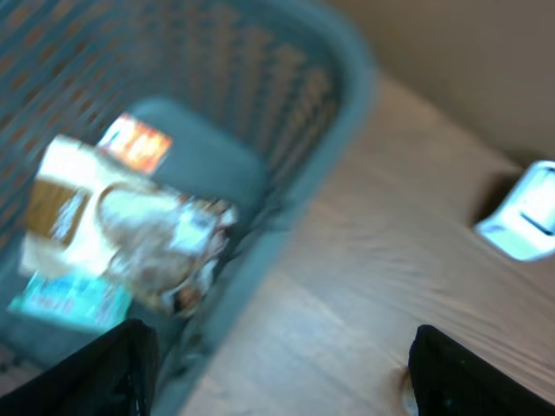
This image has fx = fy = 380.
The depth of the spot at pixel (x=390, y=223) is 55.9 cm.
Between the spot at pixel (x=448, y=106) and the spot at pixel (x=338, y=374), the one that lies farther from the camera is the spot at pixel (x=448, y=106).
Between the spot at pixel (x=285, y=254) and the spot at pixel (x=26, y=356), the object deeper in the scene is the spot at pixel (x=285, y=254).
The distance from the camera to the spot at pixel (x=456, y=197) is 58.6 cm.
